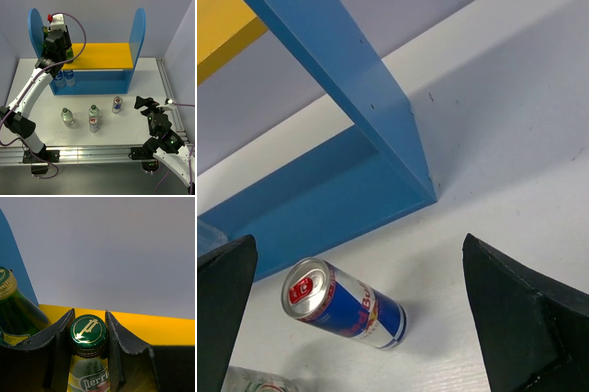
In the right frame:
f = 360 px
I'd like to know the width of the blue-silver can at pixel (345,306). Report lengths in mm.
49 mm
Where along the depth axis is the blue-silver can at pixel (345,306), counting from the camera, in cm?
29.5 cm
